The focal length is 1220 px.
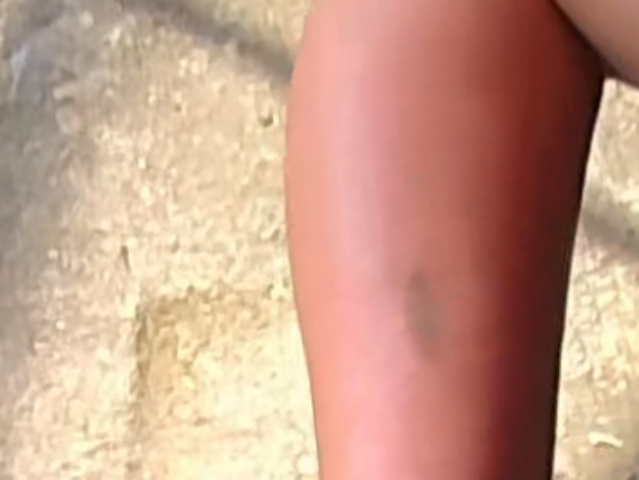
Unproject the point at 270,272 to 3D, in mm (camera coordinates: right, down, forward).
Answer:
(-28, 19, 711)

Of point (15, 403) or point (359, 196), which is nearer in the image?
point (359, 196)

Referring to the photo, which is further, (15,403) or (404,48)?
(15,403)

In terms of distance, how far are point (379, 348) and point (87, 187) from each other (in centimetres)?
48.1

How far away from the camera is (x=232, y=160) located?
739 mm

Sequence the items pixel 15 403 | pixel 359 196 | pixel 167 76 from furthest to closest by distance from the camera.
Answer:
pixel 167 76 > pixel 15 403 > pixel 359 196

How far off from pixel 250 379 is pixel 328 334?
0.407m

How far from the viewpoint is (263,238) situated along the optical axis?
0.720 m

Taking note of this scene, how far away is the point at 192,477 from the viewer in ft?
2.169

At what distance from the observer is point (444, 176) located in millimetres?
298

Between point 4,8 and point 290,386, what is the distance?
1.008 feet

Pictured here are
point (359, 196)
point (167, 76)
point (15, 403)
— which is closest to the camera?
point (359, 196)

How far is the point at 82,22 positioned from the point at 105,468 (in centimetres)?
28.2

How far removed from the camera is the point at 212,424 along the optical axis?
0.677 m

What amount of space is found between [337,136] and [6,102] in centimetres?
48.8

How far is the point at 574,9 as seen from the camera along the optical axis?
31.7 centimetres

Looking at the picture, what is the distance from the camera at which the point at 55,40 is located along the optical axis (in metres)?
0.771

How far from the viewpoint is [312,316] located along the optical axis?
0.292m

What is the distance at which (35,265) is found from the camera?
2.346 ft

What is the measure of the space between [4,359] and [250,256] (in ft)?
0.492

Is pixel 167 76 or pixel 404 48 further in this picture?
pixel 167 76

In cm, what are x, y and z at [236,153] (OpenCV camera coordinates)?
(-5.0, -5.2, 74.2)

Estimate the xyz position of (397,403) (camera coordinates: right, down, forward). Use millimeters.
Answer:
(18, 37, 274)
